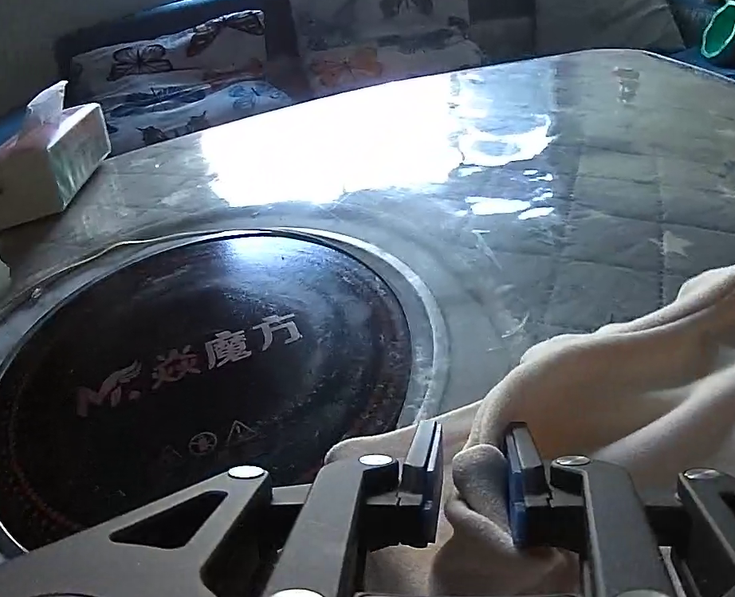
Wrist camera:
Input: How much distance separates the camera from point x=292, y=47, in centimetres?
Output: 173.5 centimetres
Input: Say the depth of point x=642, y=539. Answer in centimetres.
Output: 6.9 centimetres
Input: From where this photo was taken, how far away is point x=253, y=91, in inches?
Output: 63.3 inches
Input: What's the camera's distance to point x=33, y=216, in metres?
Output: 0.421 metres
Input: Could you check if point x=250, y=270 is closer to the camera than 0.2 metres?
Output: no
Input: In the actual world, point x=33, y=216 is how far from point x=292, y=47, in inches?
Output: 58.9 inches
